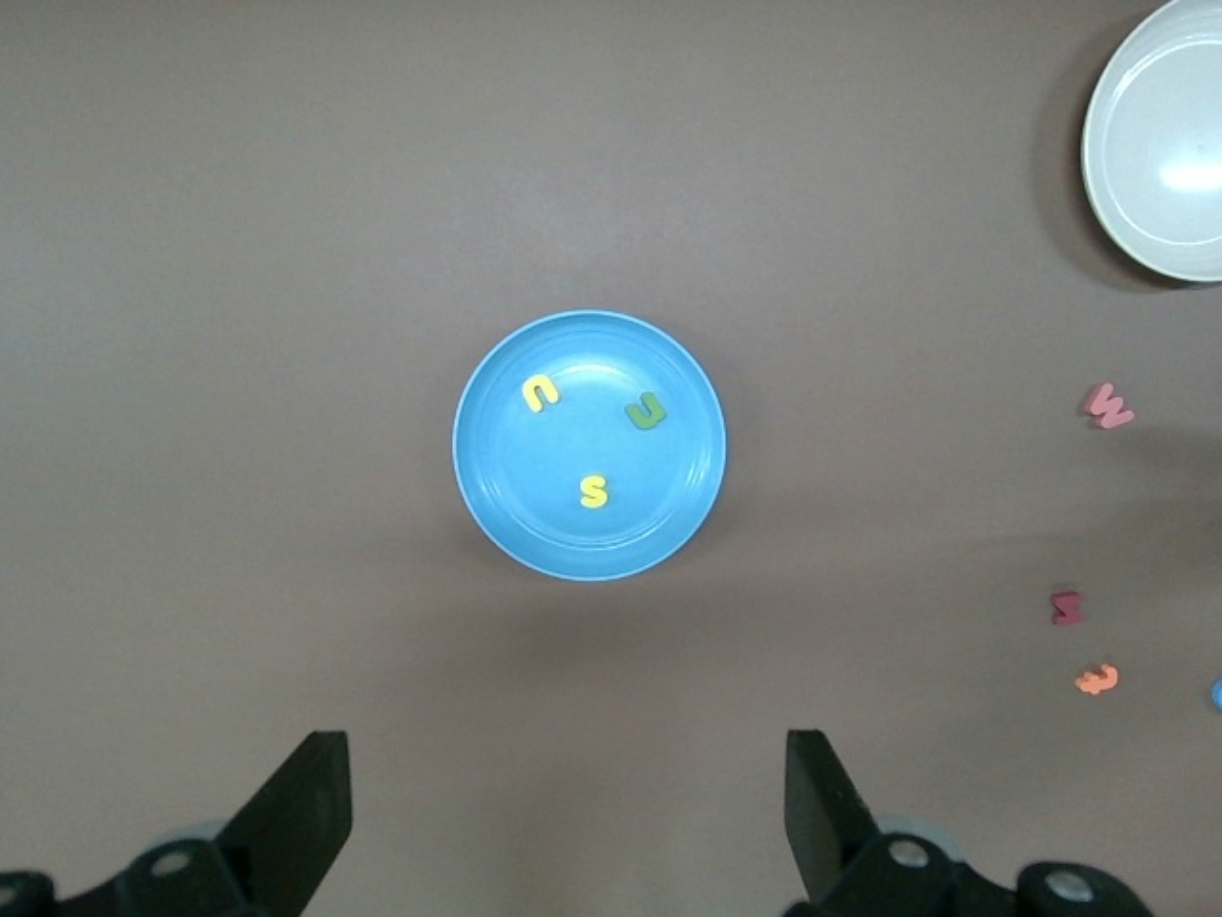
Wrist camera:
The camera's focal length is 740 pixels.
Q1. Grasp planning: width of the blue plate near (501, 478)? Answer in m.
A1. Approximately 0.197 m.

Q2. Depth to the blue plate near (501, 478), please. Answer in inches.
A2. It's about 21.7 in away.

